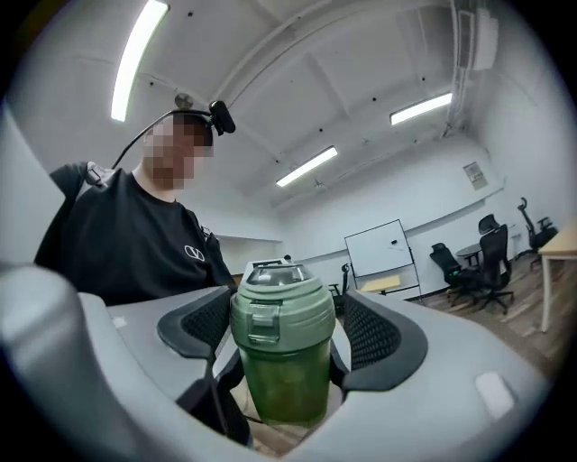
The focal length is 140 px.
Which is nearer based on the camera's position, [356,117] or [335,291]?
[356,117]

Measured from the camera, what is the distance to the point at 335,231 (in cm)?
333.0

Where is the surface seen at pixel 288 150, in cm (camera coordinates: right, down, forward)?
(1.5, -151.9, 256.1)

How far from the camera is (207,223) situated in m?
2.479

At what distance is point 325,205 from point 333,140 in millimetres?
1666

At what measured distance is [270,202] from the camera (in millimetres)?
4243

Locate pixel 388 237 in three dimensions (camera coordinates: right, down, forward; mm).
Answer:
(2053, 261, 2395)

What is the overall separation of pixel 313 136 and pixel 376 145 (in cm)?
151.8

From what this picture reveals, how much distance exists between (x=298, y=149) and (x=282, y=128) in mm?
585

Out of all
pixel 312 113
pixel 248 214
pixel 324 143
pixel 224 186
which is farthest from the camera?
pixel 248 214

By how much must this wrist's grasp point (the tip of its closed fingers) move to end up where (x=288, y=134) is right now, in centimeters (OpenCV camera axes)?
(2.1, -170.5, 212.3)

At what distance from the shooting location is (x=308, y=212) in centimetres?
389.2

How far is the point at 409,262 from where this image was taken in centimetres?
205.3

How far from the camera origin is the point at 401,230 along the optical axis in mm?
2239

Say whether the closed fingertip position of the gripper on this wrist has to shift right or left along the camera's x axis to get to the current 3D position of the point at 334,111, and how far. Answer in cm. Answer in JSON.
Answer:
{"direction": "right", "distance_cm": 81.6}

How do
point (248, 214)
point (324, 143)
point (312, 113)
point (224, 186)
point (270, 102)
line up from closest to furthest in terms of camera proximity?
point (270, 102)
point (312, 113)
point (324, 143)
point (224, 186)
point (248, 214)

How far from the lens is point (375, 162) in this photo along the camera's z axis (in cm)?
280.8

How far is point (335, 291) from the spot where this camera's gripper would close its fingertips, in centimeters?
350.7

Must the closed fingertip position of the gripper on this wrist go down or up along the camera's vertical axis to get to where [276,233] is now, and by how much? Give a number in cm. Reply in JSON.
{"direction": "down", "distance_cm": 19.2}

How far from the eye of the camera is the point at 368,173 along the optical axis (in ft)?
9.613

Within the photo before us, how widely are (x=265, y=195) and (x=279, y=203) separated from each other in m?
0.507

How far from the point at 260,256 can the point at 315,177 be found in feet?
9.241

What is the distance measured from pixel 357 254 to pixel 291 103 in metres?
3.132

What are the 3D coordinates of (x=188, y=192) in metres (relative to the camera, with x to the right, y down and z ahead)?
(-1.939, -0.637, 2.304)

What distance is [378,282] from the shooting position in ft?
6.630

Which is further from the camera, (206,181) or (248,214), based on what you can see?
(248,214)

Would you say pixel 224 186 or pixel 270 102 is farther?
pixel 224 186
